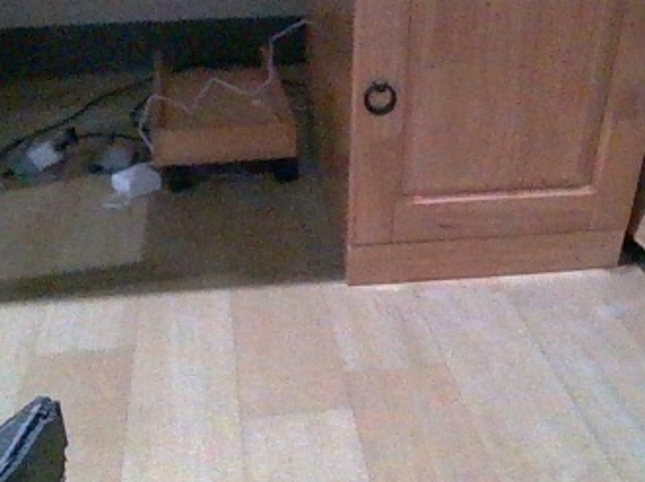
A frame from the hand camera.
Input: Say the depth of the point at <489, 142>.
[1] 188.4 centimetres
[2] 347.4 centimetres
[3] 102.2 centimetres
Output: 3
Input: How far is the point at <420, 228> from the cupboard door at <508, 69>?
[1] 23.8 centimetres
[2] 40.8 centimetres
[3] 13.9 centimetres
[4] 8.1 centimetres
Output: 1
Input: Can you estimate how far the point at <377, 337> is from the point at <567, 326>?
[1] 15.7 centimetres
[2] 25.0 centimetres
Output: 2
Input: depth from camera for the point at <420, 228>
[1] 54.5 centimetres
[2] 107.1 centimetres
[3] 210.5 centimetres
Output: 2
Input: Estimate the distance from the camera to the cupboard door at <508, 69>.
[1] 158.1 centimetres
[2] 98.1 centimetres
[3] 37.8 centimetres
[4] 60.9 centimetres
Output: 2
Input: Which is further off, the point at <293, 424> or the point at <567, 326>?
[1] the point at <293, 424>
[2] the point at <567, 326>
Output: 2
